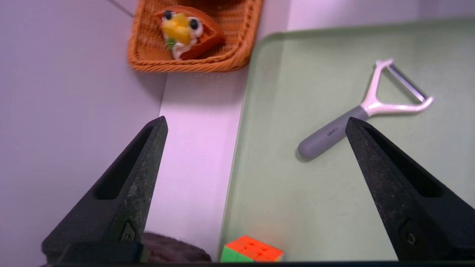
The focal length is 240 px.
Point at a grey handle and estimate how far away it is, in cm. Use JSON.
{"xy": [325, 137], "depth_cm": 26.8}
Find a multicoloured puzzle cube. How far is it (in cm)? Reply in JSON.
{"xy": [246, 250], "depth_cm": 26.6}
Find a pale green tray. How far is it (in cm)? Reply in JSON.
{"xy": [301, 207], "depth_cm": 28.7}
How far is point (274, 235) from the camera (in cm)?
29.6
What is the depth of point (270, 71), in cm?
33.4
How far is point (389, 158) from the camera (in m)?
0.094
